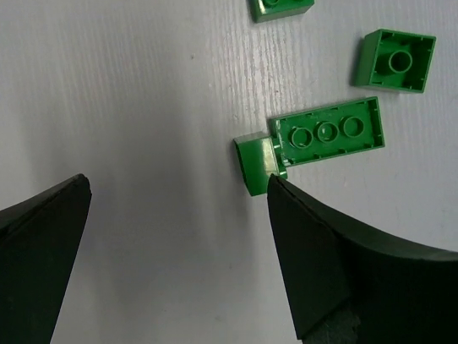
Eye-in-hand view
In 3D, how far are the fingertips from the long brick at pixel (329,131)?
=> Approx. 11.1 centimeters.
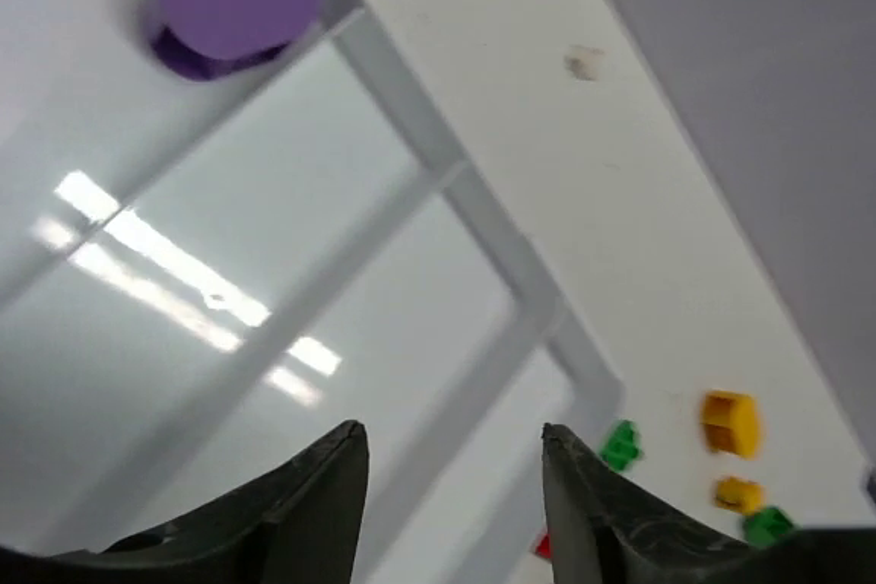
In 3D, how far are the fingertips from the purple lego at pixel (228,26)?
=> Approx. 18.2 centimeters.
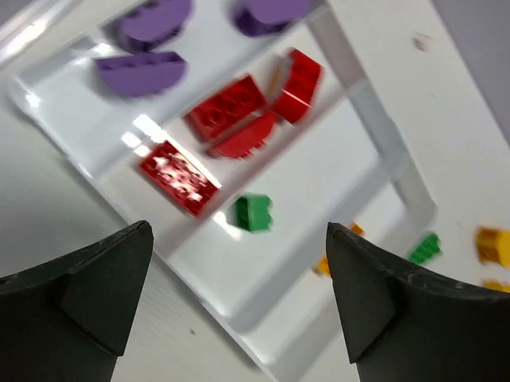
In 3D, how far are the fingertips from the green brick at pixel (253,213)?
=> Approx. 12.4 centimeters.
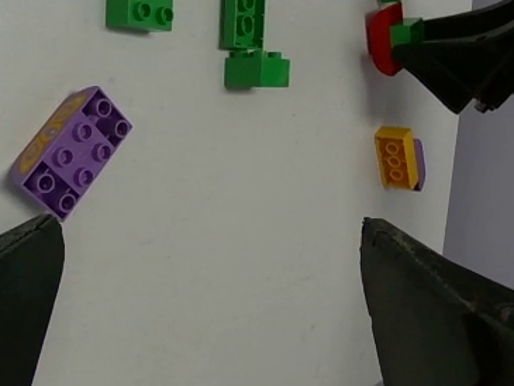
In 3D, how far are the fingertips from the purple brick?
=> Approx. 14.1 centimeters.
